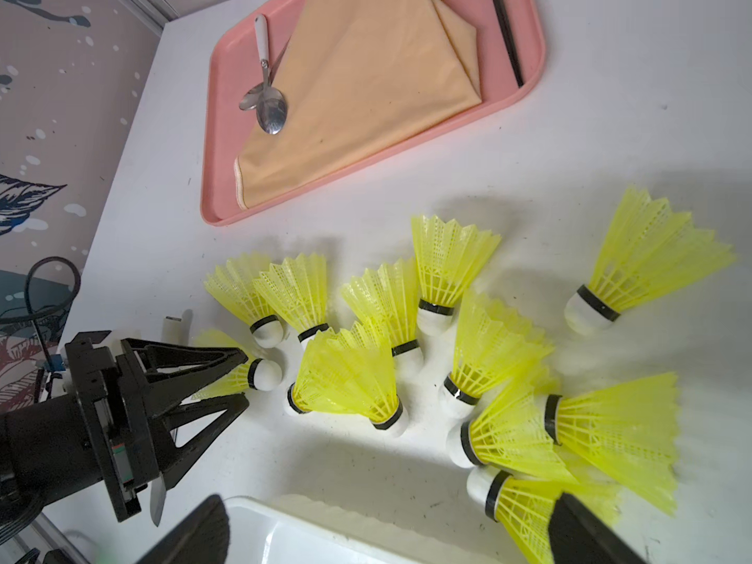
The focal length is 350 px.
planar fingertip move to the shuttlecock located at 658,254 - right 154 millimeters / up 27 millimeters
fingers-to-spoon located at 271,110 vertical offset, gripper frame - up 100 millimeters
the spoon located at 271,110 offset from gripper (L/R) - left 124 millimeters
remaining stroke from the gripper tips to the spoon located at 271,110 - 367 millimeters
